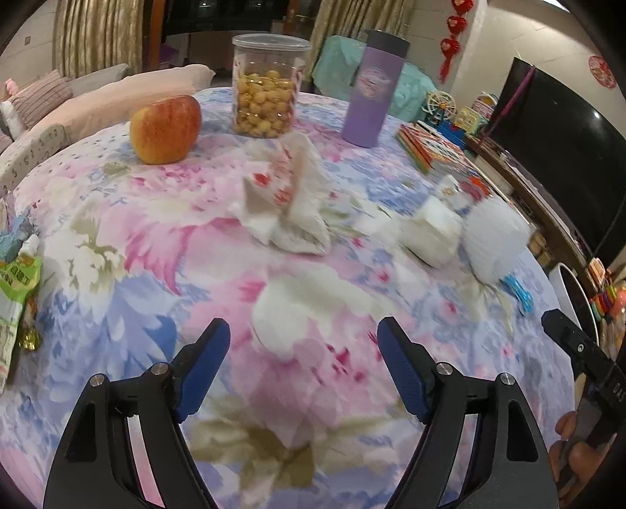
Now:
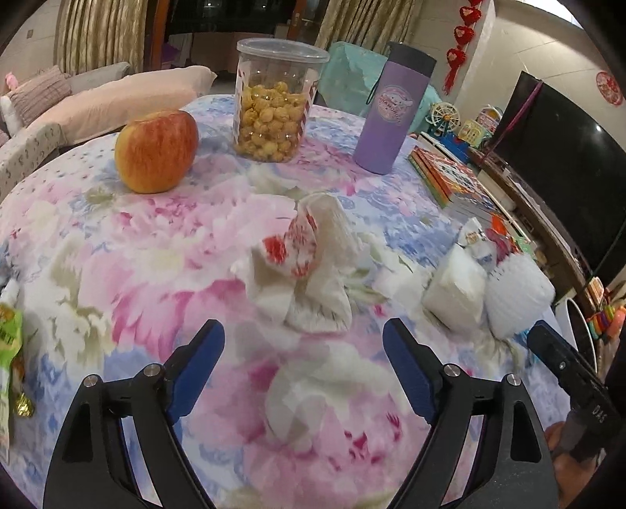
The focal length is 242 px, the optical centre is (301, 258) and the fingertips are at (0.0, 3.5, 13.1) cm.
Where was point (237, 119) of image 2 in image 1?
[235, 103]
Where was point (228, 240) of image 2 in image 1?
[227, 193]
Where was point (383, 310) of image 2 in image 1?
[361, 243]
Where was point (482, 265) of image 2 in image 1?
[459, 214]
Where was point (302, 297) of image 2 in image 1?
[286, 224]
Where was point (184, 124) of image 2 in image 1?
[190, 104]
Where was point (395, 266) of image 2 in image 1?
[374, 212]
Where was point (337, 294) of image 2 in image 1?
[313, 214]
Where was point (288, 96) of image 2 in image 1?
[279, 81]
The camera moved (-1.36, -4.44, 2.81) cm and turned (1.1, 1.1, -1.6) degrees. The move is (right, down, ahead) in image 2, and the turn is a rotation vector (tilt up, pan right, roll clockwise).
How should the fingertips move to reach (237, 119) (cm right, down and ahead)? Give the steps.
In image 1: (235, 103)
Lens distortion: too large to triangulate
Estimated depth ≈ 24.2 cm
Right of the camera ≈ -7.4 cm
Down from the camera ≈ -16.1 cm
From the fingertips = (right, down, depth) - fingertips = (-7.4, -16.1, 24.2) - (0.0, 3.5, 13.1) = (-7.4, -19.6, 11.1) cm
Between the fingers? no
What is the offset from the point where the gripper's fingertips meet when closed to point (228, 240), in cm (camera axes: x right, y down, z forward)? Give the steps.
In image 1: (227, 193)
Lens distortion: too large to triangulate
Estimated depth ≈ 17.8 cm
Right of the camera = (x - centre x) × depth / focal length = (228 - 301) × 17.8 / 242 = -5.4 cm
Down from the camera = (y - centre y) × depth / focal length = (240 - 258) × 17.8 / 242 = -1.3 cm
From the fingertips = (right, down, depth) - fingertips = (-5.4, -1.3, 17.8) - (0.0, 3.5, 13.1) = (-5.4, -4.8, 4.7) cm
Between the fingers? no
